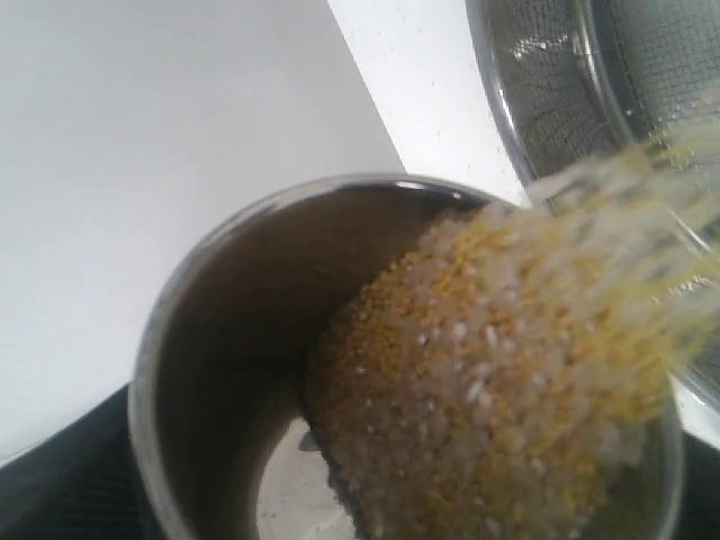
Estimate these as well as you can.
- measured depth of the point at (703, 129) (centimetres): 16.8
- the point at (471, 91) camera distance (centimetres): 27.8
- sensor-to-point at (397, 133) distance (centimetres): 37.7
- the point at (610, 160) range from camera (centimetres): 18.7
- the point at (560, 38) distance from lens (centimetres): 18.0
